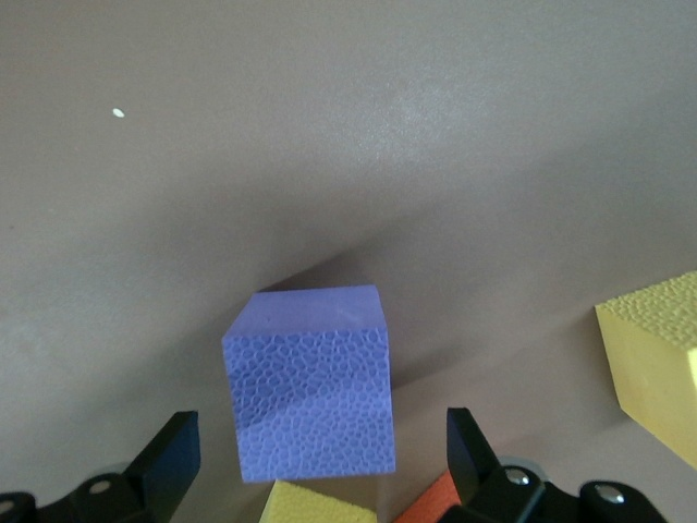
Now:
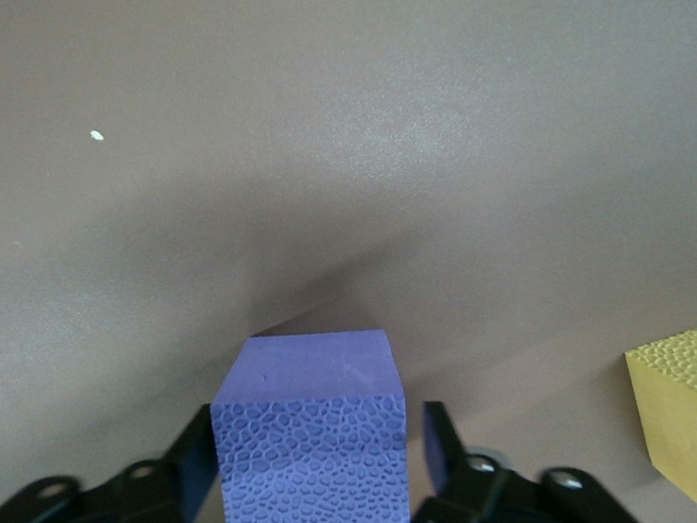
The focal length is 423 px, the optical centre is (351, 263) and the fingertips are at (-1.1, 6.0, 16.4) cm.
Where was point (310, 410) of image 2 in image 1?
[306, 342]
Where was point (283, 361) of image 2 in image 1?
[285, 308]
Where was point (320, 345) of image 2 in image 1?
[318, 297]
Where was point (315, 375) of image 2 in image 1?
[312, 317]
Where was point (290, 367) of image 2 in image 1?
[290, 312]
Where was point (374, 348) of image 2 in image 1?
[365, 298]
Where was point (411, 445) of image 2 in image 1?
[401, 390]
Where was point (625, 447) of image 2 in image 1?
[595, 390]
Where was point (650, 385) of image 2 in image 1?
[617, 333]
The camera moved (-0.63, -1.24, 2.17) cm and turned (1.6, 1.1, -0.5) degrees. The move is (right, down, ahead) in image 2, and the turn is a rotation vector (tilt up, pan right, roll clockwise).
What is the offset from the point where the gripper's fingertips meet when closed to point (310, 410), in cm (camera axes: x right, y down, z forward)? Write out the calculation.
Same point in image 1: (306, 342)
Lens distortion: small
Without the rotation = (306, 342) rotated by (-1.6, -1.1, 0.5) degrees = (297, 354)
Parallax in y = 354 - 410 = -56 px
Pixels from centre = 354 - 263 = 91 px
Depth = (focal length × move down - pixels from centre × move ahead) / parallax = (423 × (-1.24) - 91 × 2.17) / (-56) = (-524.52 - 197.47) / (-56) = -721.99 / (-56) = 12.9 cm
Right of the camera = (x - centre x) × depth / focal length = (310 - 351) × 12.9 / 423 = -1.3 cm
Down from the camera = (y - centre y) × depth / focal length = (410 - 263) × 12.9 / 423 = 4.5 cm
Offset = (right, down, depth) - fingertips = (-1.3, 4.5, 12.9) - (-1.1, 6.0, 16.4) = (-0.2, -1.5, -3.5) cm
Would closing now pinch that exact spot? no
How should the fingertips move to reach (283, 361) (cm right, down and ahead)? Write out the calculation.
Same point in image 1: (285, 308)
Lens distortion: small
Without the rotation = (285, 308) rotated by (-1.6, -1.1, 0.5) degrees = (276, 320)
Parallax in y = 320 - 361 = -41 px
Pixels from centre = 320 - 263 = 57 px
Depth = (focal length × move down - pixels from centre × move ahead) / parallax = (423 × (-1.24) - 57 × 2.17) / (-41) = (-524.52 - 123.69) / (-41) = -648.21 / (-41) = 15.8 cm
Right of the camera = (x - centre x) × depth / focal length = (283 - 351) × 15.8 / 423 = -2.5 cm
Down from the camera = (y - centre y) × depth / focal length = (361 - 263) × 15.8 / 423 = 3.7 cm
Offset = (right, down, depth) - fingertips = (-2.5, 3.7, 15.8) - (-1.1, 6.0, 16.4) = (-1.4, -2.3, -0.6) cm
Would closing now pinch that exact spot? no
